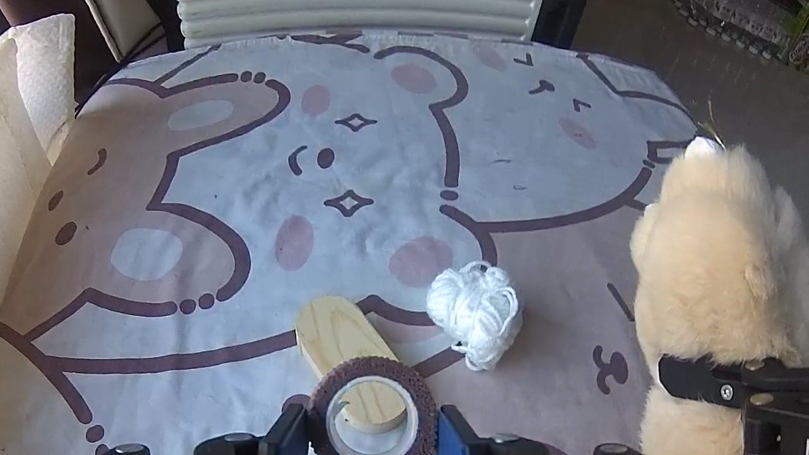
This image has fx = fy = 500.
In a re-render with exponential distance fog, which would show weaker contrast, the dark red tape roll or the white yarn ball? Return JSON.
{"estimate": "the white yarn ball"}

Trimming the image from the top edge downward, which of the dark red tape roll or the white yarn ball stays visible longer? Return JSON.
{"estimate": "the dark red tape roll"}

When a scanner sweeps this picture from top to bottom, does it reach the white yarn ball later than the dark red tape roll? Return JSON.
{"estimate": "no"}

